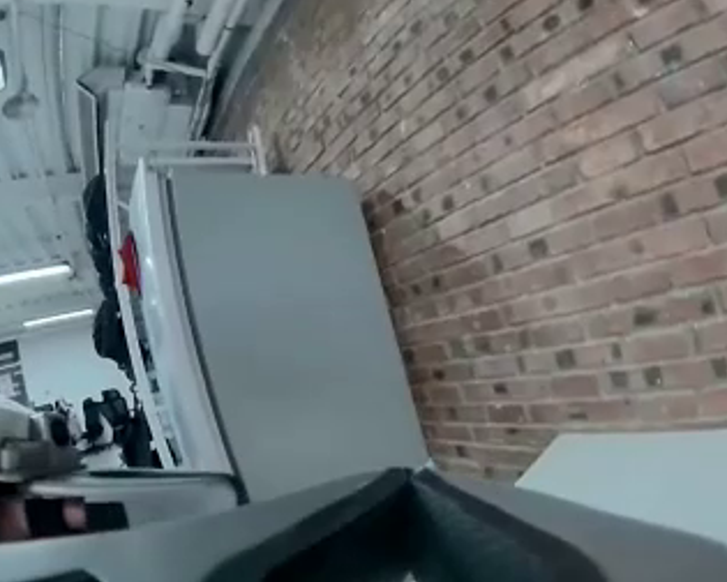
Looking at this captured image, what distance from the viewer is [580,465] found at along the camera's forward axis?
50.4 cm

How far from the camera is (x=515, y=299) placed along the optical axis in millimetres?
697

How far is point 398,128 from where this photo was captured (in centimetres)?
88.8

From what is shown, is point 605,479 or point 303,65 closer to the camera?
point 605,479

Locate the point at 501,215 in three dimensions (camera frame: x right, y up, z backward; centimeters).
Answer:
(29.0, 16.2, -69.4)

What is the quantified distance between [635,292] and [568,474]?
0.34 meters

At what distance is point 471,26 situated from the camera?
2.155 ft

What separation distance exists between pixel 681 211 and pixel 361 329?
0.72 m

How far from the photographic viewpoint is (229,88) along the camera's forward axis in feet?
5.99

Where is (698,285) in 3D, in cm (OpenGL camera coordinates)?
(53.5, 1.3, -41.3)

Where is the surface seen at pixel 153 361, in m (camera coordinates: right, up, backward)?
(-0.627, -0.203, -0.971)

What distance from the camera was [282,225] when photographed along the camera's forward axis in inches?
31.45

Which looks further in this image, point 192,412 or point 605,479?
point 192,412

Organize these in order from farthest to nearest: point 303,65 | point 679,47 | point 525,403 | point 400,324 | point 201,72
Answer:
point 201,72, point 303,65, point 400,324, point 525,403, point 679,47

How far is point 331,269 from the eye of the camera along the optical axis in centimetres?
85.2

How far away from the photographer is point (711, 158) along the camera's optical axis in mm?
365

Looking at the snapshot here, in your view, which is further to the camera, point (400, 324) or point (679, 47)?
point (400, 324)

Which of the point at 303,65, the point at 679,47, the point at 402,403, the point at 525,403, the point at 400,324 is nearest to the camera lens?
the point at 679,47

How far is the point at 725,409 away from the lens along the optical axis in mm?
382

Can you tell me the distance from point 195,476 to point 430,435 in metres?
0.92

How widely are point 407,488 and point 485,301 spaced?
713 mm

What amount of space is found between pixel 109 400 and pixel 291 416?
17.736 feet

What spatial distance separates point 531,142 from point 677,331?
44.8cm
